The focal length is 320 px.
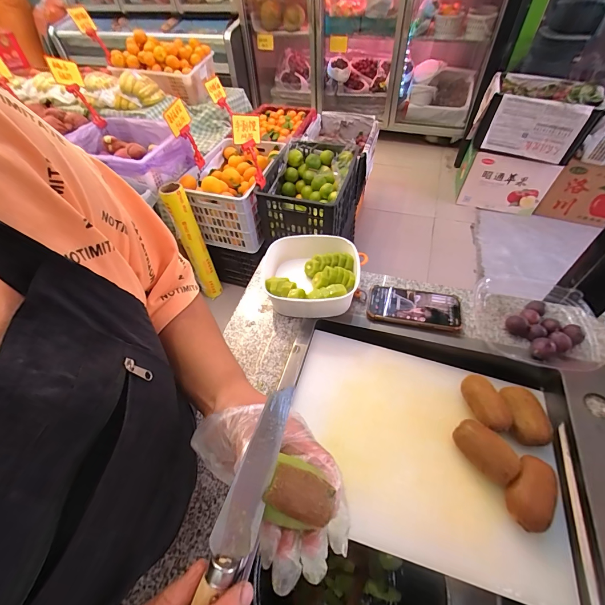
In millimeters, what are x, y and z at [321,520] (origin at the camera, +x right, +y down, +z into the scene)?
(14, 159, 232)

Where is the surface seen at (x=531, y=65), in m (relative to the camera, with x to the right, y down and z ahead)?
(0.925, -0.955, 1.285)

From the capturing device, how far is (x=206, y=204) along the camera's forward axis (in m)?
1.393

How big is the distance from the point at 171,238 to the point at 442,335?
0.435 m

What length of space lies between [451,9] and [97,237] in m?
1.656

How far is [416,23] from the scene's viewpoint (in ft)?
4.867

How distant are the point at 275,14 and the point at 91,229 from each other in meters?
2.504

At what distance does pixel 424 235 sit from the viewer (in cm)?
192.8

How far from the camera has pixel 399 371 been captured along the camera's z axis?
0.521 m

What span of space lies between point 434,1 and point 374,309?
4.672 feet

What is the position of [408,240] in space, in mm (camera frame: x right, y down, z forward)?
(659, -383, 1971)

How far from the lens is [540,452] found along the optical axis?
42.4 cm

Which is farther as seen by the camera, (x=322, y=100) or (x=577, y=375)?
(x=322, y=100)

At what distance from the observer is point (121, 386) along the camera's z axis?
21.3cm

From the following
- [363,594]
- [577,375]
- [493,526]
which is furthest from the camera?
[363,594]

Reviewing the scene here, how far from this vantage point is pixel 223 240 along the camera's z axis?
1.560 m

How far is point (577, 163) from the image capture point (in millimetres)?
1313

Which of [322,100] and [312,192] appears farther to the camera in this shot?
[322,100]

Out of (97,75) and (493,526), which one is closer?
(493,526)

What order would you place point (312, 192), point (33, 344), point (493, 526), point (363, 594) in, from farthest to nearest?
point (312, 192), point (363, 594), point (493, 526), point (33, 344)

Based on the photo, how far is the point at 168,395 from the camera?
0.260 m

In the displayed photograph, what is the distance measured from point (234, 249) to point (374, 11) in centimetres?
133.2

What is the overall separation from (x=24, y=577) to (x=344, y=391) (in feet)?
1.307
